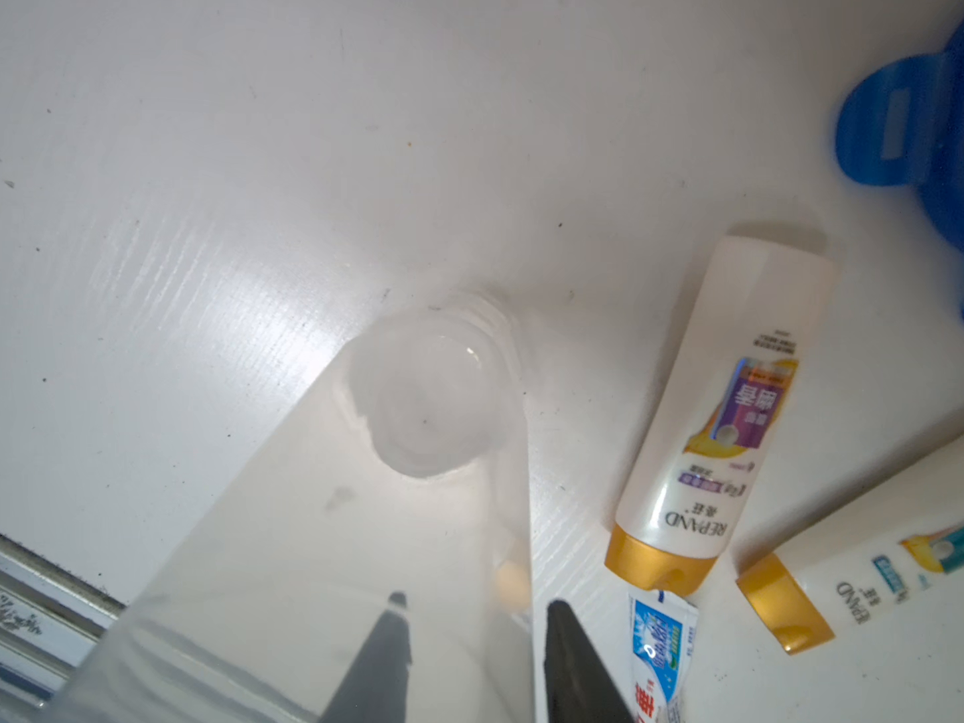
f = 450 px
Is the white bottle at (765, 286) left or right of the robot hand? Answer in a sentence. Relative to my fingers, the white bottle at (765, 286) is on my right.
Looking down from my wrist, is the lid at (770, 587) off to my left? No
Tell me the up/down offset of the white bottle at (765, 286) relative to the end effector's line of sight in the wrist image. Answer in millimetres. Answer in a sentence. Looking through the wrist camera, the vertical separation between the gripper's forward line and the white bottle at (765, 286) is 49 mm up.
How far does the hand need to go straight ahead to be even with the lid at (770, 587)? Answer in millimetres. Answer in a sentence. Only counting the approach direction, the lid at (770, 587) is forward of the fingertip plane by 57 mm.
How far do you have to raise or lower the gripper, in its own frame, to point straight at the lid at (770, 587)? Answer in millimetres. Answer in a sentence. For the arm to point straight at the lid at (770, 587), its up/down shift in the gripper's own frame is 56 mm down.
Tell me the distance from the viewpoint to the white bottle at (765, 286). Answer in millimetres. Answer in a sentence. From the lens, the white bottle at (765, 286) is about 140 mm away.
